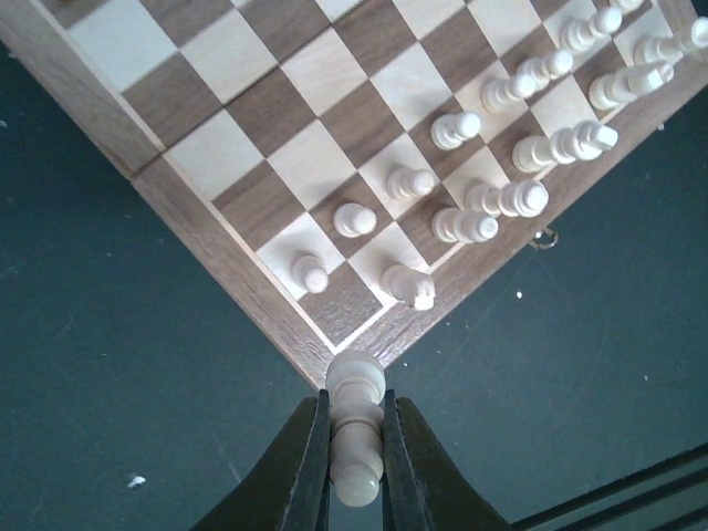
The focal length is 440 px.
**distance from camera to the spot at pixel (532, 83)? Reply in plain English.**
That's 0.191 m.

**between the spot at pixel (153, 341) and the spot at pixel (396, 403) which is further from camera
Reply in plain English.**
The spot at pixel (153, 341).

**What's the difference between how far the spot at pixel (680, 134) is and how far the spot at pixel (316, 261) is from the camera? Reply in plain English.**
Estimated 0.073 m.

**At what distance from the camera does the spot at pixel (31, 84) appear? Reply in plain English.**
Looks like 0.193 m.

